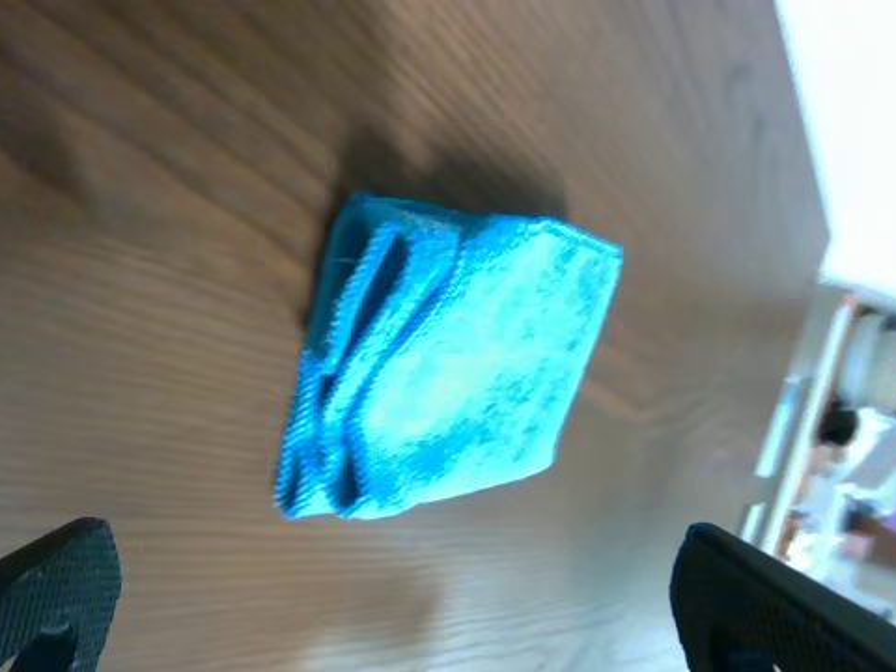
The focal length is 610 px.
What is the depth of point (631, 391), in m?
0.437
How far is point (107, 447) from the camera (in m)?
0.169
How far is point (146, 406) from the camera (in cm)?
17.5
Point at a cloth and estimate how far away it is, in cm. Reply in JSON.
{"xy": [462, 299], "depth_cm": 19.6}
